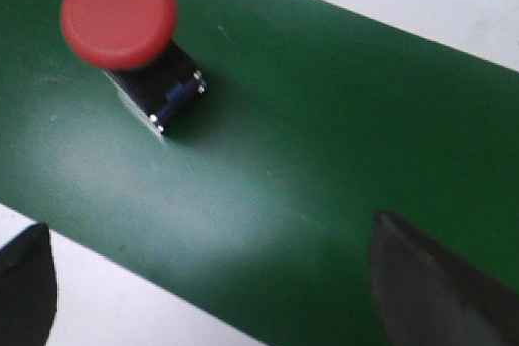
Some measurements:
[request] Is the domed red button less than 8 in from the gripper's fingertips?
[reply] Yes
